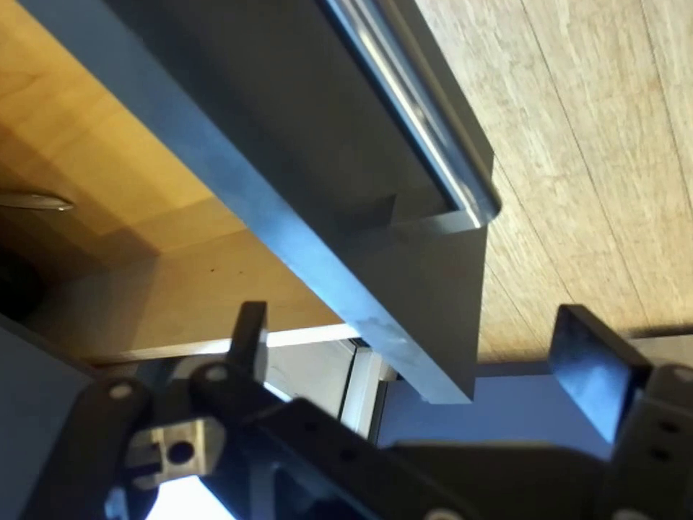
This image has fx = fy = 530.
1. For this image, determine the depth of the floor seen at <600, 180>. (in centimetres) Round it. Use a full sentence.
The floor seen at <600, 180> lies at roughly 102 cm from the camera.
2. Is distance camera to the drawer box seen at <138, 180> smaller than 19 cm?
no
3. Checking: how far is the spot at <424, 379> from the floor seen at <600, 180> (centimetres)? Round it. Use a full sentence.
The 3D distance between the spot at <424, 379> and the floor seen at <600, 180> comes to 93 cm.
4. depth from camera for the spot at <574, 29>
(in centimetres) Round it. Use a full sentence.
The range from the camera to the spot at <574, 29> is 81 cm.
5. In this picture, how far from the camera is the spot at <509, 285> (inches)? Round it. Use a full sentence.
Looking through the camera, the spot at <509, 285> is about 52 in away.
